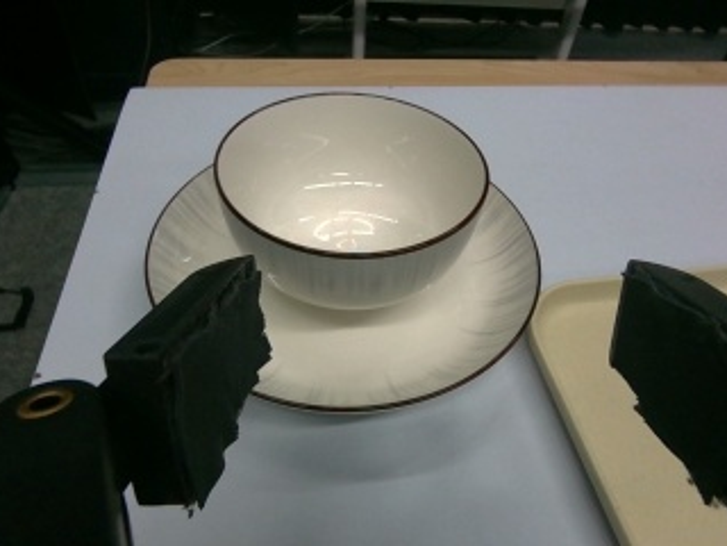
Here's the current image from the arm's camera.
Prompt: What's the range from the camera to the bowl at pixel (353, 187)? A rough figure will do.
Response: 10 in.

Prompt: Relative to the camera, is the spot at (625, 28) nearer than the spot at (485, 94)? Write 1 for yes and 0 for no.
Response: 0

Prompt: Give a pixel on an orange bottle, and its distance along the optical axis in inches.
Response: No orange bottle in this image.

